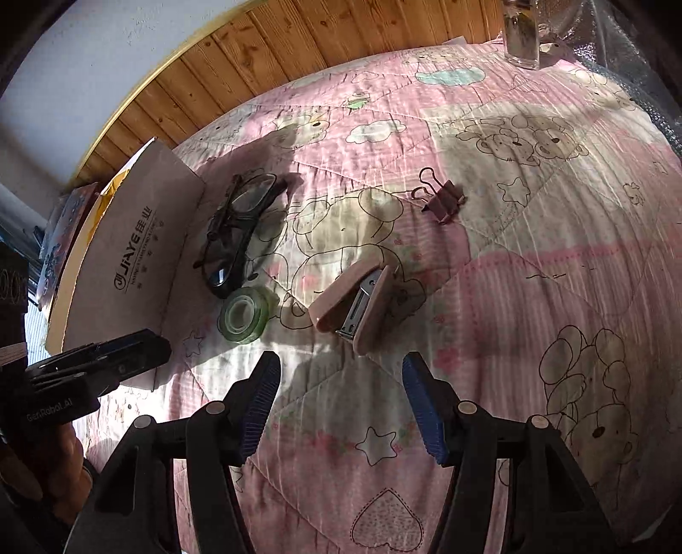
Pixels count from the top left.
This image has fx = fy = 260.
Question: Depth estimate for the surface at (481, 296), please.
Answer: 151 millimetres from the camera.

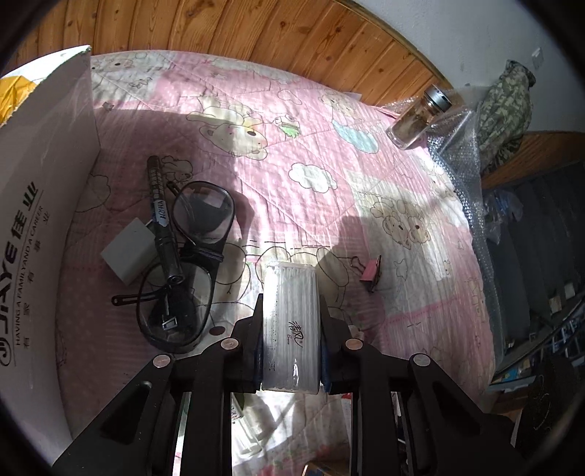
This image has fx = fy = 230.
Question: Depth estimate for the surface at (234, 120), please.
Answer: 254 millimetres from the camera.

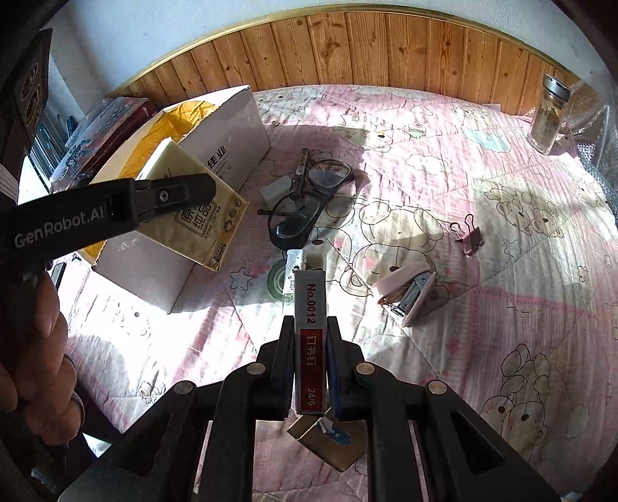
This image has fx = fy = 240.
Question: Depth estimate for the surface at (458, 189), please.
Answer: 257 millimetres from the camera.

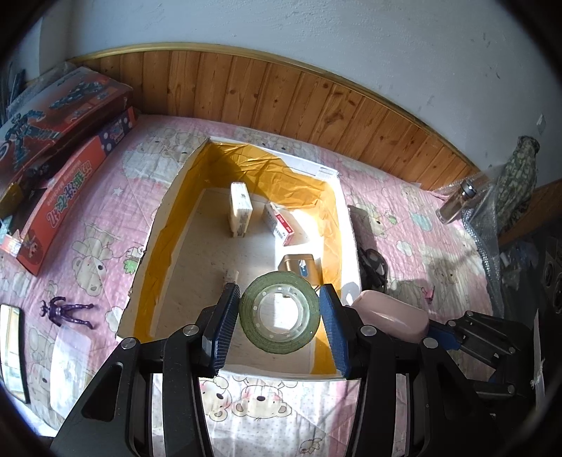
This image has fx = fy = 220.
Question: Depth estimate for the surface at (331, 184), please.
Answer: 347 millimetres from the camera.

